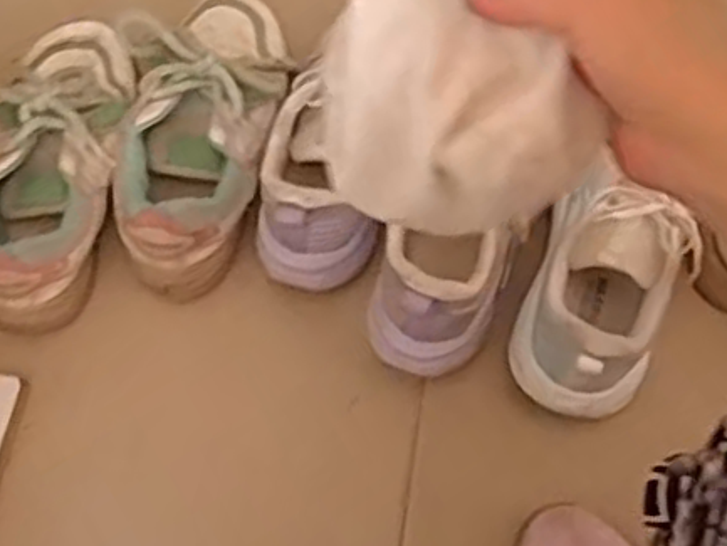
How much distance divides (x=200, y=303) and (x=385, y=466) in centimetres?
18.1

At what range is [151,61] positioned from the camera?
79.8 centimetres

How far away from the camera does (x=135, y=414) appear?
0.727m

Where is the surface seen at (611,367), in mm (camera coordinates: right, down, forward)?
(156, 58, 626)

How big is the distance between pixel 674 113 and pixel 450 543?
442 millimetres

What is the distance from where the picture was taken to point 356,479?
0.713 m

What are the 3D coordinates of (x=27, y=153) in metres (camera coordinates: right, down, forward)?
(-0.244, -0.089, 0.735)

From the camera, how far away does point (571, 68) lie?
0.329 meters

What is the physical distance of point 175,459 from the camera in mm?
719

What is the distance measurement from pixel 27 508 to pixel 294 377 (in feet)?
0.654

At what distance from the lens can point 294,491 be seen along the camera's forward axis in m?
0.713

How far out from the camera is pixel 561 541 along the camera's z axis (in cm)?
66.0

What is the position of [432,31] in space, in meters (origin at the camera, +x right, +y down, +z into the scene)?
(0.024, -0.083, 0.333)

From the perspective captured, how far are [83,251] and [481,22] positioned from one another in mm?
450

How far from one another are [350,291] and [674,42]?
0.464 metres

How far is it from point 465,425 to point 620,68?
43.3 centimetres

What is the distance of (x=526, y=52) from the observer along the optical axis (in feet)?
1.122

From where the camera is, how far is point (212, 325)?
29.45 inches
